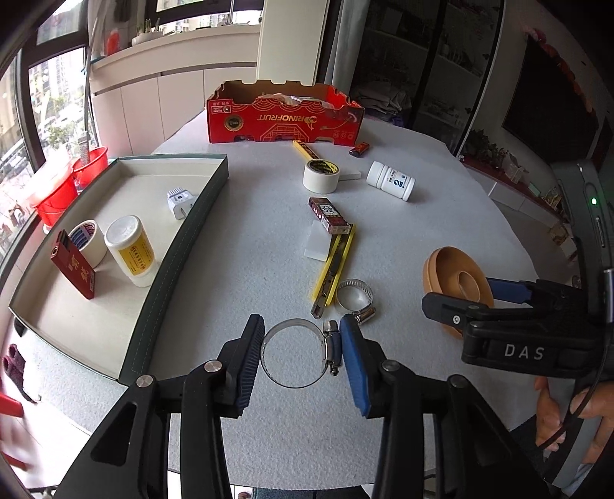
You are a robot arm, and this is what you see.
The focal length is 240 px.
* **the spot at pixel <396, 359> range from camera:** 0.177 metres
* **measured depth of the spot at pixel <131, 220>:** 0.149 metres
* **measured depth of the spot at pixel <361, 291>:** 0.216 metres
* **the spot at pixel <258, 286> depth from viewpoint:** 0.207 metres
